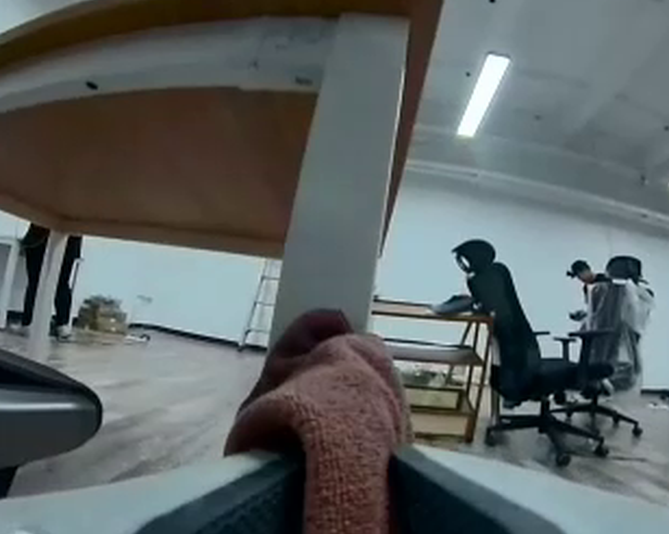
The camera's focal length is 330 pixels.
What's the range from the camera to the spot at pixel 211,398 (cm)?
~171 cm

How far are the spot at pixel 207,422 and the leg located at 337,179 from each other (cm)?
~148 cm

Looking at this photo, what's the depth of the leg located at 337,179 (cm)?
~18 cm

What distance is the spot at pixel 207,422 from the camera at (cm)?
~133 cm

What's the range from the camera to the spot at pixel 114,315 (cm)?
~347 cm

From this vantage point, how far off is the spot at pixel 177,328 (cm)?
~435 cm

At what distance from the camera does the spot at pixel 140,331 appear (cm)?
~396 cm

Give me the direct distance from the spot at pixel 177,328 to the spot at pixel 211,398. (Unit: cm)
~304 cm

